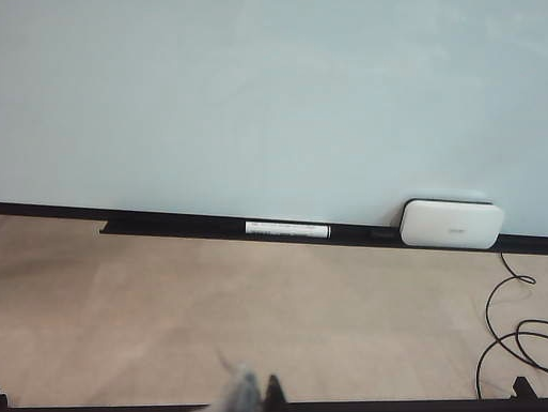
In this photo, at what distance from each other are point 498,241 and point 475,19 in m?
0.299

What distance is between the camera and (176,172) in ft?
1.909

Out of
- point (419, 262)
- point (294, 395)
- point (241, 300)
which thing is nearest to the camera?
point (294, 395)

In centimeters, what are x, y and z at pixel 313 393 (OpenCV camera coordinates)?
(10.3, 48.4, 126.2)

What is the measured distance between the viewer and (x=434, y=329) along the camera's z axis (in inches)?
59.57

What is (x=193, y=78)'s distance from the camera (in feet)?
1.730

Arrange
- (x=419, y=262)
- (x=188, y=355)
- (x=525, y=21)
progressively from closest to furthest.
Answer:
(x=525, y=21) → (x=188, y=355) → (x=419, y=262)

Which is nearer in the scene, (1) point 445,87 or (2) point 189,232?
(1) point 445,87

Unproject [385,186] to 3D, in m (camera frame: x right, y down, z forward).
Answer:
(0.141, -0.024, 0.607)

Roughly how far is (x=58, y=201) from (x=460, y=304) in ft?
4.648

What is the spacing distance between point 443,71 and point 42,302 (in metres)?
1.362

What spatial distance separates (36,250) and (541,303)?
5.771 ft

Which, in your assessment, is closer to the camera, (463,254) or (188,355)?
(188,355)

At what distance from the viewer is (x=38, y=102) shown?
0.532m

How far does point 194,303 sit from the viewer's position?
1.532 meters

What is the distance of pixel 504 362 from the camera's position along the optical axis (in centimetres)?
141.0

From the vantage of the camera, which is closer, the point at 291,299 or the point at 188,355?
the point at 188,355

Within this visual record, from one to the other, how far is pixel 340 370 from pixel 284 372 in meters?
0.154

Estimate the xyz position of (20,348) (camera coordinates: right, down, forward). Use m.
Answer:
(-0.661, 0.372, 1.330)

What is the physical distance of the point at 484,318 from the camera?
1.581 m

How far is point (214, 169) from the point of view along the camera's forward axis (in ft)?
1.912

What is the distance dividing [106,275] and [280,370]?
26.60 inches

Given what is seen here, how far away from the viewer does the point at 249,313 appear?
151.0 centimetres
